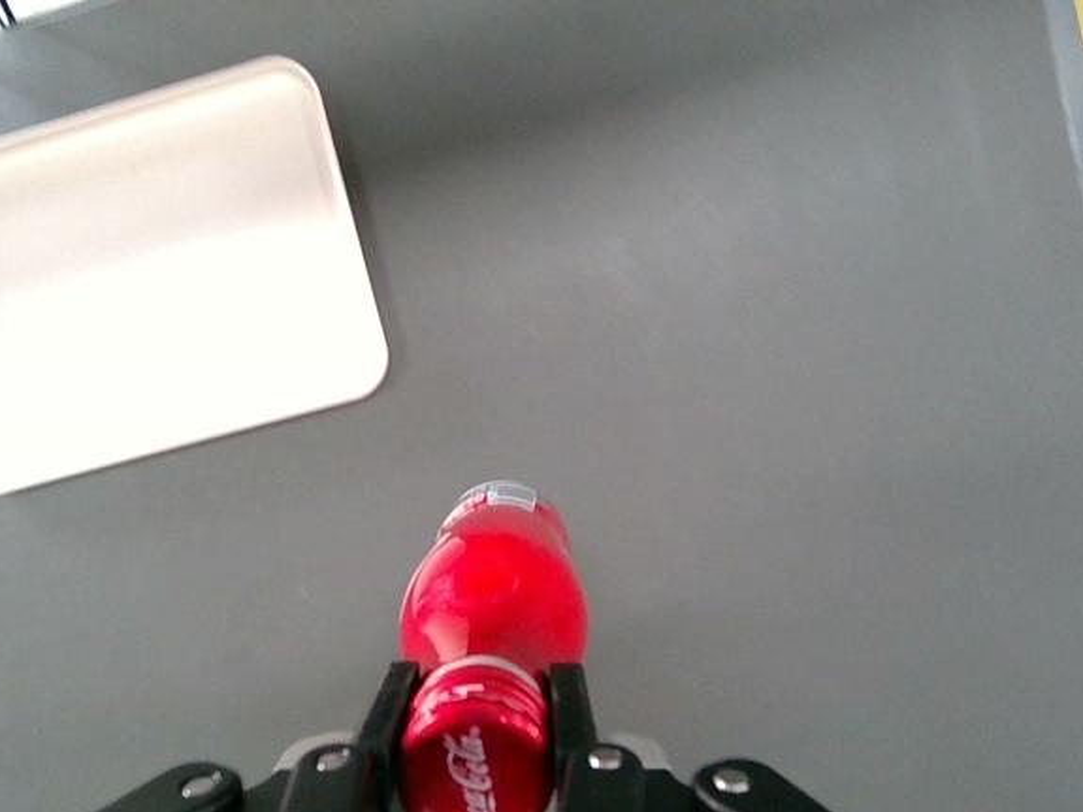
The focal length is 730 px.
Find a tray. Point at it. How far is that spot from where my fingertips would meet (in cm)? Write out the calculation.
Where the fingertips would meet: pixel (475, 702), depth ≈ 15.5 cm
Tray: pixel (138, 274), depth ≈ 57.5 cm
Forward = object depth − fingertip depth = 57.5 − 15.5 = 42.0 cm
Right of the fingertips ≈ -29.6 cm
Down from the fingertips ≈ -19.6 cm
Total distance = √(forward² + right² + down²) = √(42.0² + (-29.6)² + (-19.6)²) = 55.0 cm
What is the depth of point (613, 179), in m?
0.55
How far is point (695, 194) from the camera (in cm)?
54.9
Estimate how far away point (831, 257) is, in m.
0.55
